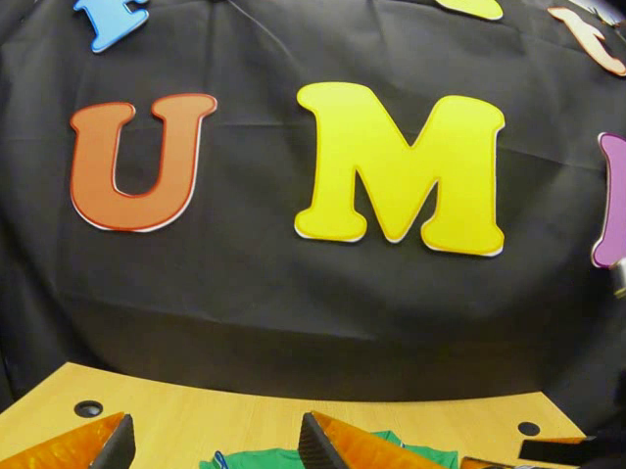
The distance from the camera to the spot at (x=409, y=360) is 52.0cm.
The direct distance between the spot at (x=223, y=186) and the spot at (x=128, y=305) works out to 27.0cm.
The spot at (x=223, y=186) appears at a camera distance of 44.1cm.
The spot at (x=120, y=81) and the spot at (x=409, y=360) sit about 74.4cm from each other.
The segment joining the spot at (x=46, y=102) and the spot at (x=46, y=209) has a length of 23.9cm.
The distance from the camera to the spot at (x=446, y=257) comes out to 49.2cm.
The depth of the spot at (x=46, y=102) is 37.1cm.
